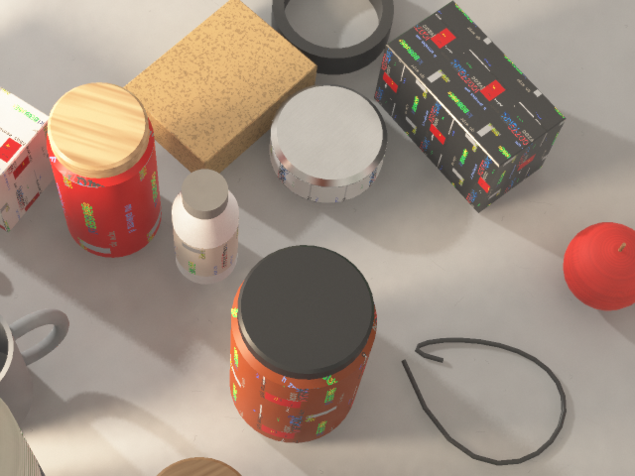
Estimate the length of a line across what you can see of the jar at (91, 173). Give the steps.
True size: about 6.5 cm
Endpoints: (57, 182), (155, 157)
Apparent size = sqrt((155 - 57)^2 + (182 - 157)^2) = 101 px
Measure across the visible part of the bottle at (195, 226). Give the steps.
True size: about 4.3 cm
Endpoints: (173, 226), (238, 226)
Apparent size = 238 - 173 = 65 px
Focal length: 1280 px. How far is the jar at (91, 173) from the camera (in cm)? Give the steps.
Distance = focal length * true size / apparent size = 1280 * 6.5 / 101 = 82.4 cm
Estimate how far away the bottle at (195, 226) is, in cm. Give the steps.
Distance = focal length * true size / apparent size = 1280 * 4.3 / 65 = 84.7 cm
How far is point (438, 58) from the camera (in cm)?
90.5
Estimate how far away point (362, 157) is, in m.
0.916
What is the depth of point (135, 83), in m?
0.925
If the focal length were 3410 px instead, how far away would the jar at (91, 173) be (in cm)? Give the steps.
Distance = focal length * true size / apparent size = 3410 * 6.5 / 101 = 219.5 cm
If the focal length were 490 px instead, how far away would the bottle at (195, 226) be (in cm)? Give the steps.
Distance = focal length * true size / apparent size = 490 * 4.3 / 65 = 32.4 cm
